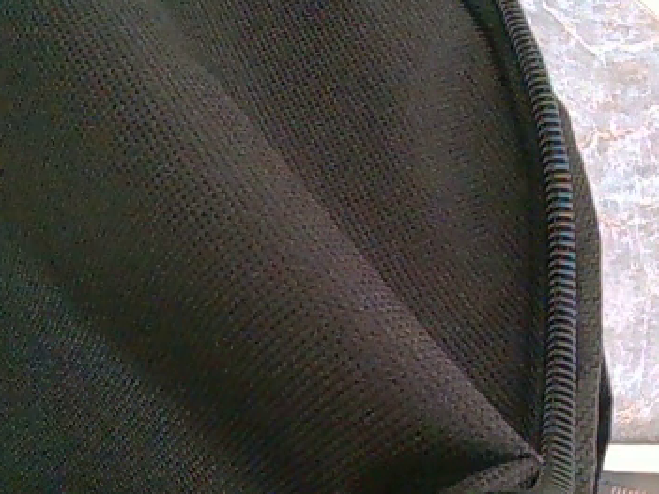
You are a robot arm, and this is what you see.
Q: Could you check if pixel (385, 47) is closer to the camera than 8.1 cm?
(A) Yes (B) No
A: (B)
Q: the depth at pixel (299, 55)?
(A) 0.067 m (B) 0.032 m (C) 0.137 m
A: (C)
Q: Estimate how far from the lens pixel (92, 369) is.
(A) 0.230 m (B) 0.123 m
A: (B)
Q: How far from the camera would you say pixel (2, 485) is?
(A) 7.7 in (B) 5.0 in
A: (B)
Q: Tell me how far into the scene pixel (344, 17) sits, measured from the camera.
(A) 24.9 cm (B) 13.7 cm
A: (B)
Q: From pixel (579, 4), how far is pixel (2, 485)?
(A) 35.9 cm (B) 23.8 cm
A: (A)
